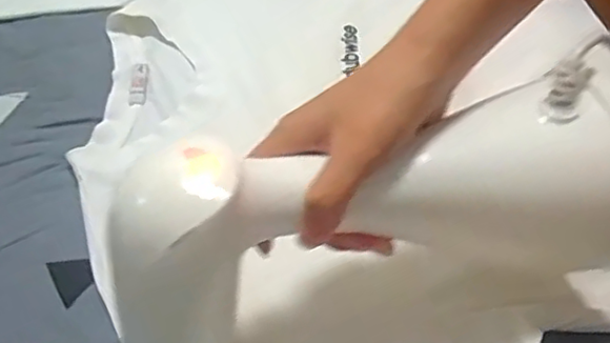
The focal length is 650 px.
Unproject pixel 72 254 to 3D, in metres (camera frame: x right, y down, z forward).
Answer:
(-0.156, 0.055, 0.433)

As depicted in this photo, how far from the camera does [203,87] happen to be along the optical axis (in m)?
0.551

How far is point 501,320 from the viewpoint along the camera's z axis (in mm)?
373

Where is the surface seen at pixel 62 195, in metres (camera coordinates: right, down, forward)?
(-0.176, 0.017, 0.474)

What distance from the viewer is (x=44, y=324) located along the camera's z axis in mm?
394

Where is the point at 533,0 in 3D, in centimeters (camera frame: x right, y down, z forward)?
(11.8, -8.8, 34.0)

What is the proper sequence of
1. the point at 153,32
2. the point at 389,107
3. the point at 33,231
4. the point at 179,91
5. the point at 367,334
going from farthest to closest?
the point at 153,32
the point at 179,91
the point at 33,231
the point at 367,334
the point at 389,107

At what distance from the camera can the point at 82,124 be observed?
0.527 metres

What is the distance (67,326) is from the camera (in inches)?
15.49

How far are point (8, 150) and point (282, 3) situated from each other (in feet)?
0.958

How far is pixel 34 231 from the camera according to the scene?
1.469 feet

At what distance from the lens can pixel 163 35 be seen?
604 mm

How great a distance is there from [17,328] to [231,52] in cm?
31.1

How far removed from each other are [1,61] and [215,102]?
0.217 meters

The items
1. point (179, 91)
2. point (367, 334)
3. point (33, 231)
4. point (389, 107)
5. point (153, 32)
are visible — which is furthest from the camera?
point (153, 32)

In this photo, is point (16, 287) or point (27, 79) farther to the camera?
point (27, 79)

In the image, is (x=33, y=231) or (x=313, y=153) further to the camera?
(x=33, y=231)

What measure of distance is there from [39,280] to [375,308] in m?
0.217

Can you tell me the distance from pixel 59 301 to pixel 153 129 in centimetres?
15.9

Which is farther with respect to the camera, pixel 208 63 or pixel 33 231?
pixel 208 63

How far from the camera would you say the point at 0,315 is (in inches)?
15.69

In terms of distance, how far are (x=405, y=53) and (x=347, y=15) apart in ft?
1.095

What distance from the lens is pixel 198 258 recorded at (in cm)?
29.4
